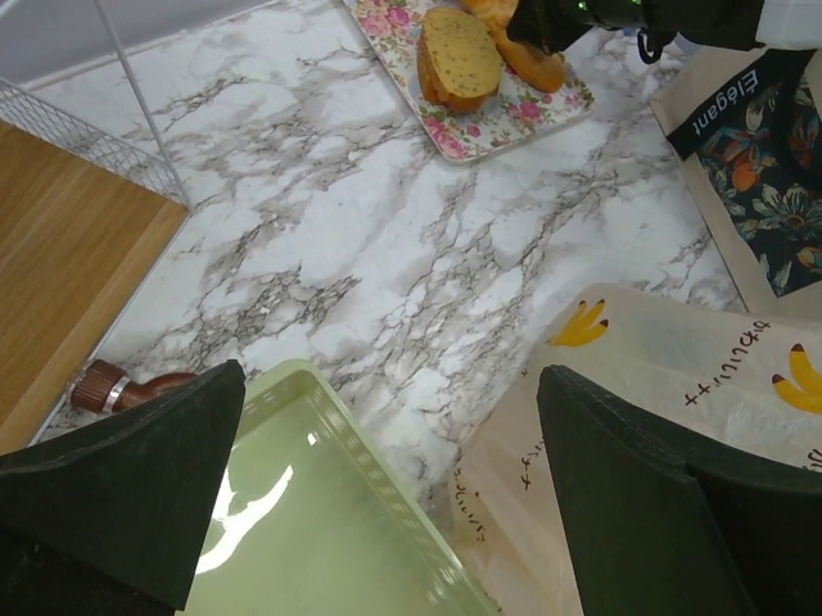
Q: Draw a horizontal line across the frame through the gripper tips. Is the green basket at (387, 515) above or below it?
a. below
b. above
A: a. below
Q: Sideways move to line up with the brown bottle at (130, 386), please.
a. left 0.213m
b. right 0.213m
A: a. left 0.213m
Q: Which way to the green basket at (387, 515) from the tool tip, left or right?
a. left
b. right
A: a. left
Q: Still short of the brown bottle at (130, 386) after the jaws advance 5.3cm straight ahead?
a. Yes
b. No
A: a. Yes
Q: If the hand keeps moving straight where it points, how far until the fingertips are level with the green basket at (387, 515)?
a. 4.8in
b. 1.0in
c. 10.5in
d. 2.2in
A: d. 2.2in
